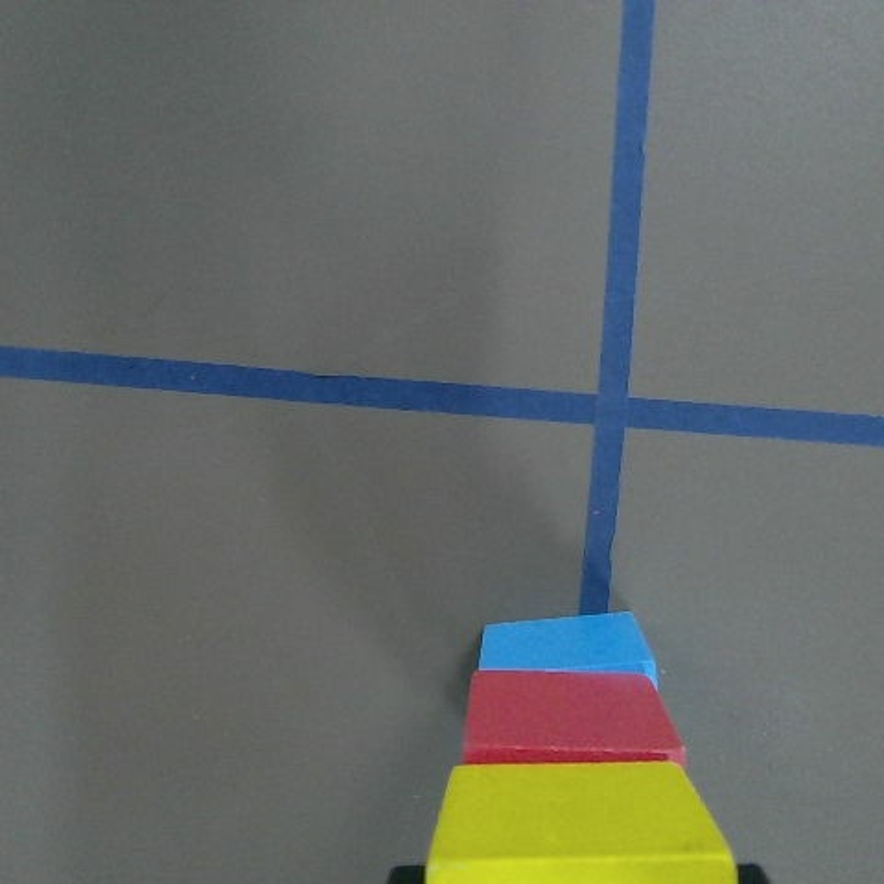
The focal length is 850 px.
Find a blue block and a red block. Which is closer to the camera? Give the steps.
Blue block: at (595, 643), depth ≈ 26.0 cm
Red block: at (535, 717), depth ≈ 20.9 cm
Comparison: 20.9 < 26.0
Answer: red block
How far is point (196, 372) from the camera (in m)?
0.28
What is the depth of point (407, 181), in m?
0.27
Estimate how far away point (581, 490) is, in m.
0.28
